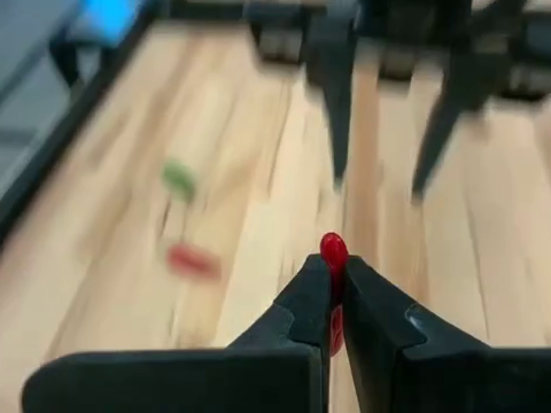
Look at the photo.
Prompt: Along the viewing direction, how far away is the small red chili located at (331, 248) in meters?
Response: 0.100

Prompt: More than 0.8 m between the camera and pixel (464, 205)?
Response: No.

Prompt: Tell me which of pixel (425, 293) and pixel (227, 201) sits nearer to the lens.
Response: pixel (425, 293)

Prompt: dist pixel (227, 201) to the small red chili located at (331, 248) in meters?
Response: 0.292

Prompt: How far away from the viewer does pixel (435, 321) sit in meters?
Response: 0.065

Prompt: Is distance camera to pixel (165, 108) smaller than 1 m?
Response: Yes.

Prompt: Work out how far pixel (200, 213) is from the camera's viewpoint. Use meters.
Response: 0.379

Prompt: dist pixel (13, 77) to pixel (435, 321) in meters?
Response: 2.516

